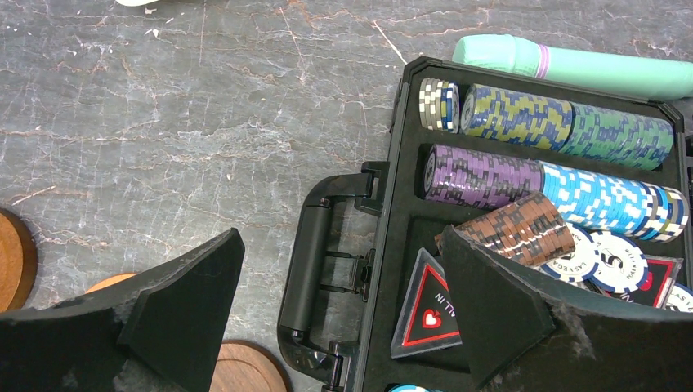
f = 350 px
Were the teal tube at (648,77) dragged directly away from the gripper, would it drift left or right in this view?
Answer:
Right
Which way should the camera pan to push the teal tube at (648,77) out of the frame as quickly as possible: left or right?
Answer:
Left
